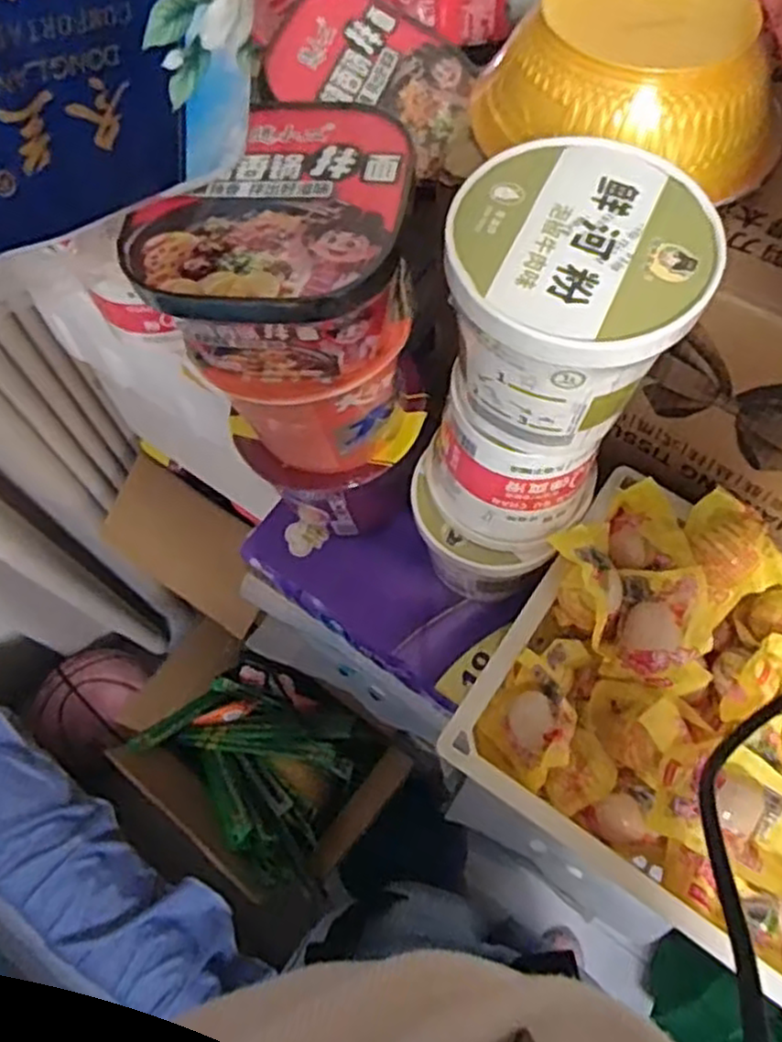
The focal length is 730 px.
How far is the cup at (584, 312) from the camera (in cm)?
35.8
